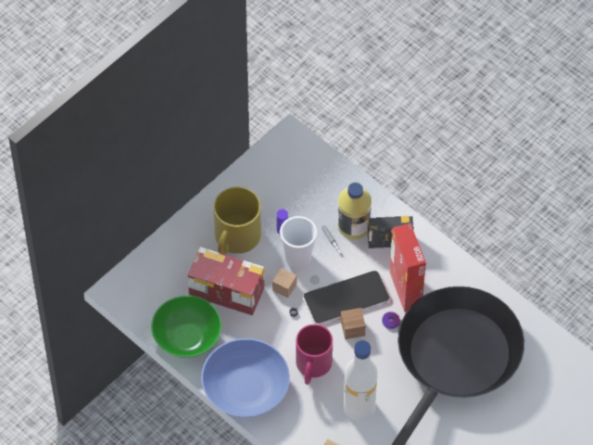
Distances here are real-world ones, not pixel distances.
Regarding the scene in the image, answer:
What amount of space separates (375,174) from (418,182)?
0.331ft

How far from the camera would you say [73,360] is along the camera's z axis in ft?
17.24

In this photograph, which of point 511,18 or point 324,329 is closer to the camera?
point 324,329

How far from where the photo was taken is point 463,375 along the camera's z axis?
467.7cm

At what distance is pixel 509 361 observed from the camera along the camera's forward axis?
4689 mm

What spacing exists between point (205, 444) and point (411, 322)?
86.4 cm

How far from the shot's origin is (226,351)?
467.8 centimetres

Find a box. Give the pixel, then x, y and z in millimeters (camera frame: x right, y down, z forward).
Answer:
[384,229], at (170, 13, 4769)

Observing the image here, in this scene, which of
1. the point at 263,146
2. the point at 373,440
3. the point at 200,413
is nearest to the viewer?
the point at 373,440

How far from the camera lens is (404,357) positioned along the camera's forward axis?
15.291 feet

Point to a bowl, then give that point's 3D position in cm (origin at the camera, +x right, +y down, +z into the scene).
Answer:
[246,377], at (-9.5, 29.3, 467.3)

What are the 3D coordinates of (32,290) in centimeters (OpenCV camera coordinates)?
(-59.7, 15.4, 561.1)

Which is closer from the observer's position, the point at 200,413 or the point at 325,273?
the point at 325,273

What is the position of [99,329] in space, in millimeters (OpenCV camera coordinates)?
(-418, 227, 5260)

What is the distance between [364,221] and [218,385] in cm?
43.6

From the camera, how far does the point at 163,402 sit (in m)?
5.46

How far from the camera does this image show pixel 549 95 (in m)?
5.89

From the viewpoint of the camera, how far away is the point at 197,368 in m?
4.69

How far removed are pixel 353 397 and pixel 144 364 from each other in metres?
1.05
